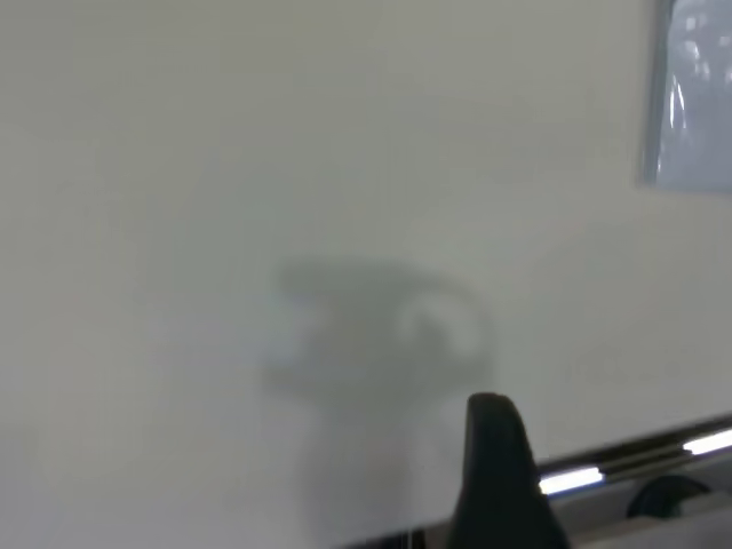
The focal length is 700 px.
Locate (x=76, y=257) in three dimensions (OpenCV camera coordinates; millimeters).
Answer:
(-219, -18, 521)

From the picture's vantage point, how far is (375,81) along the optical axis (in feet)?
1.71

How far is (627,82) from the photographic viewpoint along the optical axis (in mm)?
525

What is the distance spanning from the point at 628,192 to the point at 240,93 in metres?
0.30

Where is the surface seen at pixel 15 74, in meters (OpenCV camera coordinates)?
(-0.262, -0.152, 0.517)

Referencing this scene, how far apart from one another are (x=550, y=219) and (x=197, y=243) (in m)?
0.27

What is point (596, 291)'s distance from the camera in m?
0.53

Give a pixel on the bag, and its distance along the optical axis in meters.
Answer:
[692, 103], 0.520 meters

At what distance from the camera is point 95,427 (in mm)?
529

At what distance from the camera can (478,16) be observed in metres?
0.52

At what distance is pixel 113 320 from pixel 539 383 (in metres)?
0.32

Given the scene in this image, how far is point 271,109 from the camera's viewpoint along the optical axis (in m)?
0.52

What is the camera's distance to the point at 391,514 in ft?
1.76

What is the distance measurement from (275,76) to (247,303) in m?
0.17

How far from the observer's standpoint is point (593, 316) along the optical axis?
1.748ft
